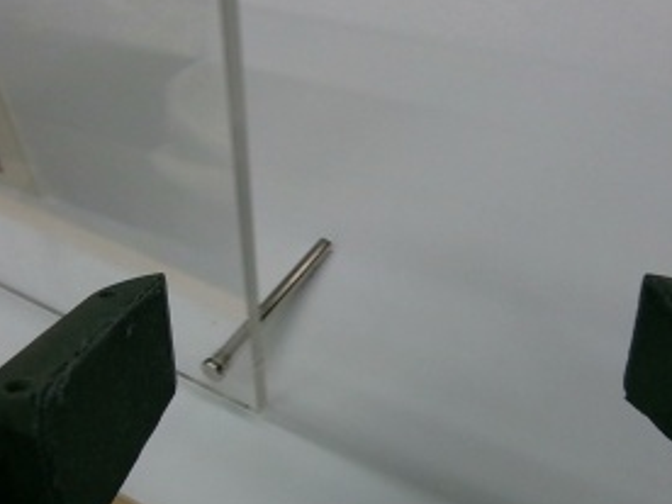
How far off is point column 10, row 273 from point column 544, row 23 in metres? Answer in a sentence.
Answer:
As the crow flies, point column 544, row 23 to point column 10, row 273 is 0.303 m.
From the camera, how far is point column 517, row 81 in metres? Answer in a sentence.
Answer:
The z-distance from the camera to point column 517, row 81 is 0.270 m.
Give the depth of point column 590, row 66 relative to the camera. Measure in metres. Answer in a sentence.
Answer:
The distance between the camera and point column 590, row 66 comes out to 0.275 m.
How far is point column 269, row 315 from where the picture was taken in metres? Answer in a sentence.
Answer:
Looking through the camera, point column 269, row 315 is about 0.186 m away.
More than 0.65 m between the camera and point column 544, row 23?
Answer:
No
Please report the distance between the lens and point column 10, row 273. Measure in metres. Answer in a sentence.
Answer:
Point column 10, row 273 has a depth from the camera of 0.209 m.
